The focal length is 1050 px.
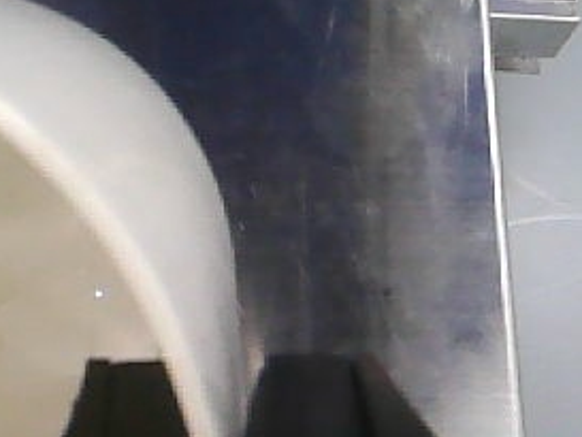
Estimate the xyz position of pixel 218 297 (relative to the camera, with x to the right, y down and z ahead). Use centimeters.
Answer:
(-0.8, 0.9, 11.7)

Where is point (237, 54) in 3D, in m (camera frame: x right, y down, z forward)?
(-0.016, -0.048, 0.307)

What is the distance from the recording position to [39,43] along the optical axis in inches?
4.60

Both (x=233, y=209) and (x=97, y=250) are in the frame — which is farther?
(x=233, y=209)

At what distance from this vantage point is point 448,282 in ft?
0.943

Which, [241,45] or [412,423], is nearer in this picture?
[412,423]

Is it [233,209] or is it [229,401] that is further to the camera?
[233,209]

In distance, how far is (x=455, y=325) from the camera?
28.4 cm

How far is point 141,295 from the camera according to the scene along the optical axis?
0.092 meters

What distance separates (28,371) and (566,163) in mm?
1011

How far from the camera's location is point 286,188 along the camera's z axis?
29.5cm

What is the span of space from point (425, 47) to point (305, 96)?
0.038 meters

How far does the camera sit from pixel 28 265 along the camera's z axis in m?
0.177

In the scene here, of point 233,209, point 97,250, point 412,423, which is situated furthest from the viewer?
point 233,209

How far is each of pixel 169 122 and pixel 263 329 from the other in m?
0.136

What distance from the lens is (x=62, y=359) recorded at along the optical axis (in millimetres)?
176

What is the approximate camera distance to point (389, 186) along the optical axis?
29.5 cm

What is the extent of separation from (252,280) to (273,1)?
0.087 meters

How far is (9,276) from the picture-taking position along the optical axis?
0.176 metres

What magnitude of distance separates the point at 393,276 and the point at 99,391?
7.53 inches

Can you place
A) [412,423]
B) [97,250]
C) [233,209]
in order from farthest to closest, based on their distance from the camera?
1. [233,209]
2. [97,250]
3. [412,423]

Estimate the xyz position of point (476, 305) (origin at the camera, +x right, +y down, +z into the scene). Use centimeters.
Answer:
(4.9, 2.3, 28.6)

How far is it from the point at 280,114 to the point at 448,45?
0.176 feet
